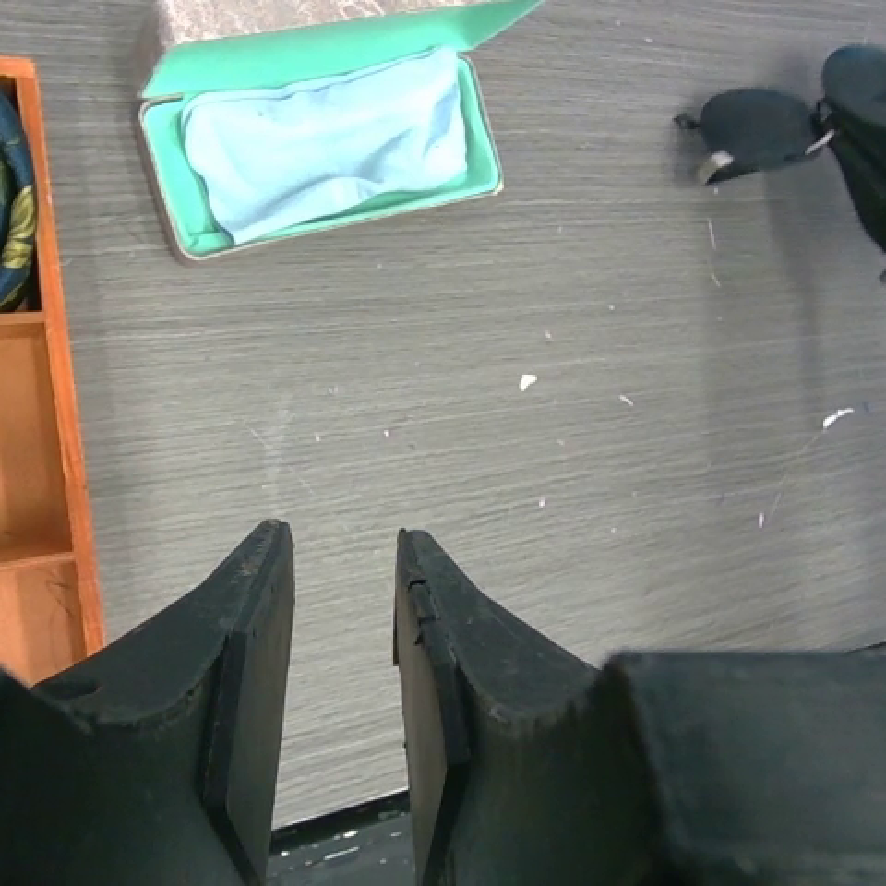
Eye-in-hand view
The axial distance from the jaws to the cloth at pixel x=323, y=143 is 0.247 m.
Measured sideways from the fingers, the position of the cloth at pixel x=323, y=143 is 0.011 m to the left.
